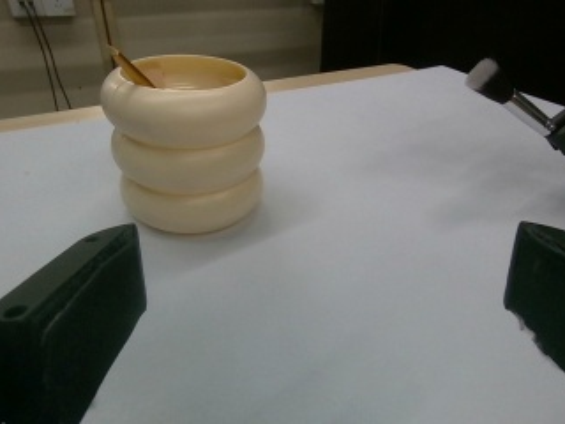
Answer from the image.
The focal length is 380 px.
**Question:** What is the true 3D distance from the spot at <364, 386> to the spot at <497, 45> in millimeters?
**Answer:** 1206

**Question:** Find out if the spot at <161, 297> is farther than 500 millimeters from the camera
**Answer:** no

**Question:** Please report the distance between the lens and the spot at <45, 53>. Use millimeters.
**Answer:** 1215

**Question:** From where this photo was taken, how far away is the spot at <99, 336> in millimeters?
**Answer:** 70

